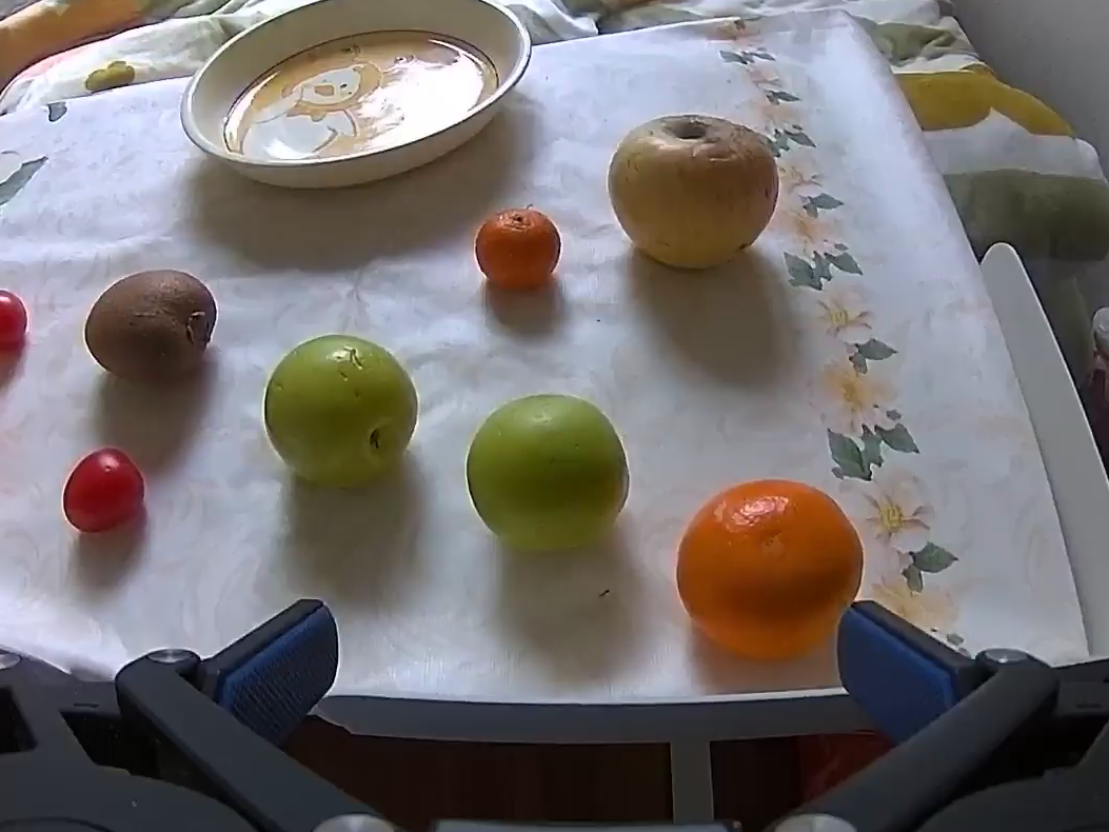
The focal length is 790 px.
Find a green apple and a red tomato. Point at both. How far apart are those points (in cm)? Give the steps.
Green apple: pixel (339, 399), depth: about 24.5 cm
Red tomato: pixel (105, 484), depth: about 24.9 cm
Difference in the image plane: about 10.1 cm
Depth difference = 24.9 - 24.5 = 0.4 cm
Distance = sqrt(difference in the image plane^2 + depth difference^2) = sqrt(10.1^2 + 0.4^2) = 10.1 cm
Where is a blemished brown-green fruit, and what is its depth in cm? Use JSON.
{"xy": [152, 323], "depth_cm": 27.2}
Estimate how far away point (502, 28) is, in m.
0.406
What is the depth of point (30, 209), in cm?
37.0
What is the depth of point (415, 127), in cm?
38.3
